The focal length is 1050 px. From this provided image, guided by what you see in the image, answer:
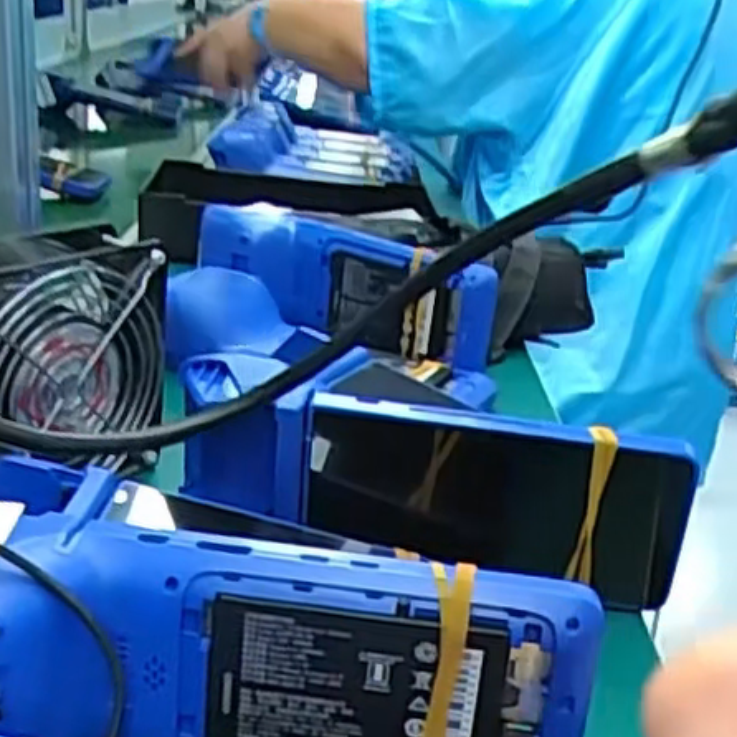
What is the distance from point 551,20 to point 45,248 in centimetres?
73.9

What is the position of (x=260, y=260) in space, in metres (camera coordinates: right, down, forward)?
(-0.071, -0.071, 0.699)

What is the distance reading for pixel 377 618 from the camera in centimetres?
31.4

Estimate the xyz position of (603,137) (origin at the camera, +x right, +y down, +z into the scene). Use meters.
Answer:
(0.255, -0.249, 1.139)

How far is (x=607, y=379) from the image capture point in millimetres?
1114

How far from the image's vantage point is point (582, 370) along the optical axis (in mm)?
1109

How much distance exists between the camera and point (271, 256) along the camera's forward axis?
0.701 metres

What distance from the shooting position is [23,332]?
452 mm

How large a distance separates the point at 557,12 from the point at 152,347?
0.732m

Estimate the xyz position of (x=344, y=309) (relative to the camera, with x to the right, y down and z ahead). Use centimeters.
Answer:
(-1.6, -3.9, 70.0)

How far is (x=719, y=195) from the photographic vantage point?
119.2 centimetres

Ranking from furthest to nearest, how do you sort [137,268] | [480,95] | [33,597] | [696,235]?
[696,235] → [480,95] → [137,268] → [33,597]

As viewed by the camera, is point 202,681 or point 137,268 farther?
point 137,268

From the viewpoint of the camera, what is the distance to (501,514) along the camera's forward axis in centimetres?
74.7

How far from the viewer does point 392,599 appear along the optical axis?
0.315 metres

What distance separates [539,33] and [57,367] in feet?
2.490

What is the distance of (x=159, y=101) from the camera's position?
1404 millimetres

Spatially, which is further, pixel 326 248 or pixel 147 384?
pixel 326 248

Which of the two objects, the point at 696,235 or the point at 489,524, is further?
the point at 696,235

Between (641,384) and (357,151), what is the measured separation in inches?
17.71

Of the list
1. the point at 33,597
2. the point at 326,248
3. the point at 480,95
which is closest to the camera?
the point at 33,597

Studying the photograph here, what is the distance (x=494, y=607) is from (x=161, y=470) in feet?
0.892

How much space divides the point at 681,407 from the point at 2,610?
997mm
